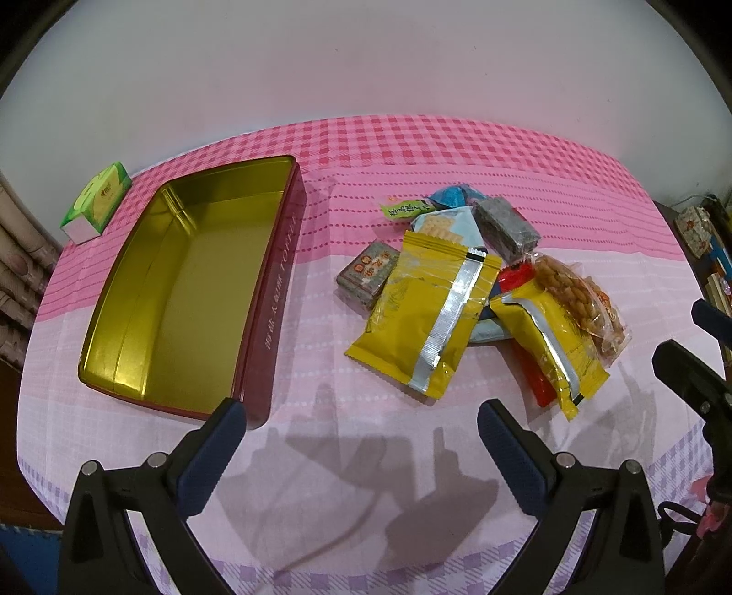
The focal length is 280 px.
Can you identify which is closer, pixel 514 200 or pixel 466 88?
pixel 514 200

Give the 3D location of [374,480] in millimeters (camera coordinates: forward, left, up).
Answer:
(153, -8, -104)

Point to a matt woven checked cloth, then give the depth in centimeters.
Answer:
(458,151), 30.5 centimeters

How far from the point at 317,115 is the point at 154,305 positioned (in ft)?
1.160

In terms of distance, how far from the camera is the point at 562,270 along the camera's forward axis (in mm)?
171

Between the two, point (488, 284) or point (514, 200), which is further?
point (514, 200)

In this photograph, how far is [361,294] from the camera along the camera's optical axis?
0.626ft

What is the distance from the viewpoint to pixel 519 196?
0.264 m

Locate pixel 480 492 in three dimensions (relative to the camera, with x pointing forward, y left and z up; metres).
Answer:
(0.143, -0.077, -0.116)

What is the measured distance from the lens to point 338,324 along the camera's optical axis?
20.3 centimetres

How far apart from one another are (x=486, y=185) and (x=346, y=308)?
0.217 meters

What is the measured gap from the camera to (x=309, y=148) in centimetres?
31.8

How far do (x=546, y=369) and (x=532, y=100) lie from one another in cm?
45.1

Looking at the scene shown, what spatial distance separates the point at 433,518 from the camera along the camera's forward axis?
0.455 feet

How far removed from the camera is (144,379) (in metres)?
0.192

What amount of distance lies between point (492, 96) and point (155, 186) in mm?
558

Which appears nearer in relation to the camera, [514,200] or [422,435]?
[422,435]

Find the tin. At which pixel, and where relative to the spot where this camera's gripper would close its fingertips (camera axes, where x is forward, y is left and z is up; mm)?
(275, 256), offset (57, 60, 75)

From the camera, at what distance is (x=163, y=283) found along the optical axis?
0.234 m
